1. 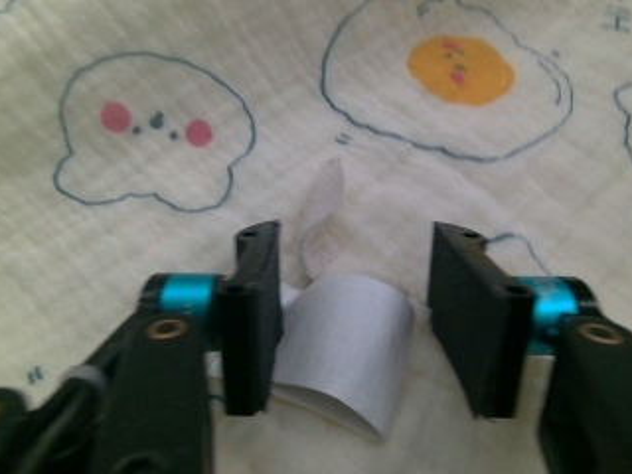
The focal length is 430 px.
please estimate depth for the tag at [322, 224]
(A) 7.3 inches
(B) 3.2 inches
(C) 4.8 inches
C
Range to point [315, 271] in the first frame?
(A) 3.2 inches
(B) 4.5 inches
B
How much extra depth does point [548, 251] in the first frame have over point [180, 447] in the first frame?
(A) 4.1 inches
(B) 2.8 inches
B
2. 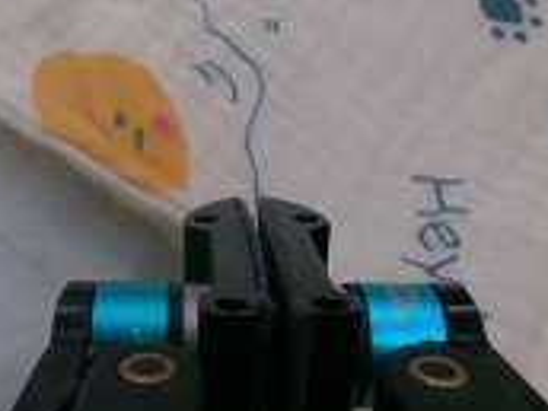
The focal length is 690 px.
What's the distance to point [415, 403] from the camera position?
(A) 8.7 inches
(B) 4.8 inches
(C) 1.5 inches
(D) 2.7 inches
D
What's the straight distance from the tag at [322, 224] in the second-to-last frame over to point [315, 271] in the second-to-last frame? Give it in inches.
0.6 inches
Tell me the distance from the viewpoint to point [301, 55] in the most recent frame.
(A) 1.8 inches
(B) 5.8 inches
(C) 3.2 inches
B
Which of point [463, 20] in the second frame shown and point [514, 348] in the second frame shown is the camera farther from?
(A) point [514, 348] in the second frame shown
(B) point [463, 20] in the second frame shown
B
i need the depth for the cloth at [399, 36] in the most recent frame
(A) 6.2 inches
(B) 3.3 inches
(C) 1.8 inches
A
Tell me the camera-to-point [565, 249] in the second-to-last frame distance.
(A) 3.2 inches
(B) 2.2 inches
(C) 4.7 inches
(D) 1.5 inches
C
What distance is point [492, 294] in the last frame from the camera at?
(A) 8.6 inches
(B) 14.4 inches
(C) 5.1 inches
C
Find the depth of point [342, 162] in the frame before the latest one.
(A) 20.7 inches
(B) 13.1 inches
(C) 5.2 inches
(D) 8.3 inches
C
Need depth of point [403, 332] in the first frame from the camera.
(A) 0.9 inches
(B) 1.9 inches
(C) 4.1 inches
C
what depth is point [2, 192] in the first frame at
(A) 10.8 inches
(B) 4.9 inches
B
